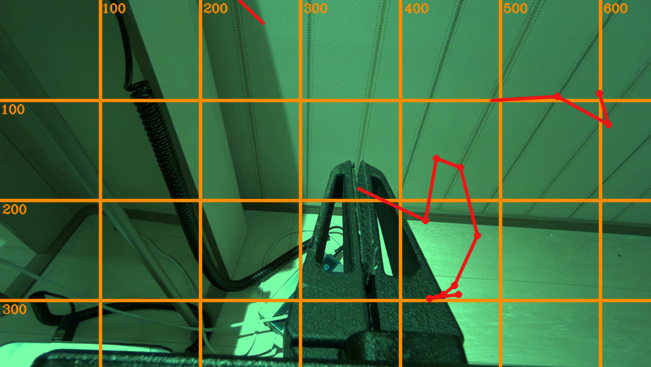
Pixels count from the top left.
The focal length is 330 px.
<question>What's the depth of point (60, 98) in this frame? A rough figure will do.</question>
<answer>Approximately 652 millimeters</answer>
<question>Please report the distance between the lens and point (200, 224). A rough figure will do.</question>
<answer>Approximately 602 millimeters</answer>
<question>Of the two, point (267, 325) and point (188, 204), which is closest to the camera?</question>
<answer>Point (188, 204)</answer>
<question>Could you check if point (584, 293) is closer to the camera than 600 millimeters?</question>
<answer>No</answer>
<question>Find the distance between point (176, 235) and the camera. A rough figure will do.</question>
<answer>Approximately 883 millimeters</answer>
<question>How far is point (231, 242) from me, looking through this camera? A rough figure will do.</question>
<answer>Approximately 758 millimeters</answer>
